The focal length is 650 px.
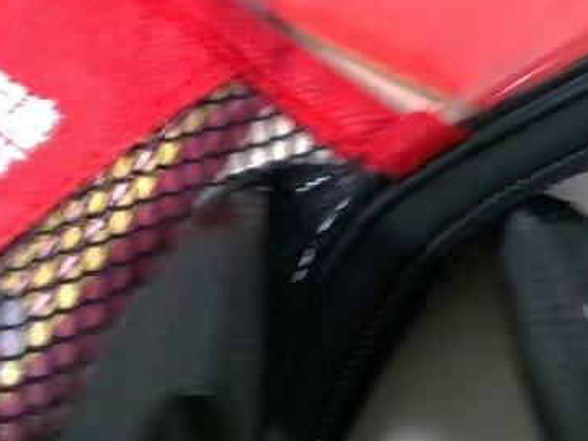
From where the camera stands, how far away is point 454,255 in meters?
0.088

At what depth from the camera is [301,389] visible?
8.8 cm

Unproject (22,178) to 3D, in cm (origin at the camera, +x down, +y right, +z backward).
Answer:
(-0.7, -4.3, -10.2)

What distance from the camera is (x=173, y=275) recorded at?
2.97 inches

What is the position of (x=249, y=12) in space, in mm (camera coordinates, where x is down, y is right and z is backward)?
(-33, -7, -98)

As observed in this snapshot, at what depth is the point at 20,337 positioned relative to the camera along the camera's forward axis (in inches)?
3.69

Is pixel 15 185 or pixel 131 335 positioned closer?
pixel 131 335

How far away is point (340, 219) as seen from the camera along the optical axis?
0.085 meters

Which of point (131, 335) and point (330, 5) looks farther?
point (330, 5)

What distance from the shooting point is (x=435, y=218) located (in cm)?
8.4

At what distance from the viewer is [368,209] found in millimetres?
84

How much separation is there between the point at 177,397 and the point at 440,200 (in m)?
0.041

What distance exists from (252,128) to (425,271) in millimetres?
32

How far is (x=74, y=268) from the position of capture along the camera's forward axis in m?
0.094

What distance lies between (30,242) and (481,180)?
0.217 feet

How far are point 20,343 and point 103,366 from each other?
0.105 ft

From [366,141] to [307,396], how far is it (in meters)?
0.035

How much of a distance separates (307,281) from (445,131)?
26 millimetres

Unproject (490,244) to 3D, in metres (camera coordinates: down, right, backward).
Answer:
(0.003, 0.028, -0.091)

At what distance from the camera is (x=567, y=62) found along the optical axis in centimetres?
7.9
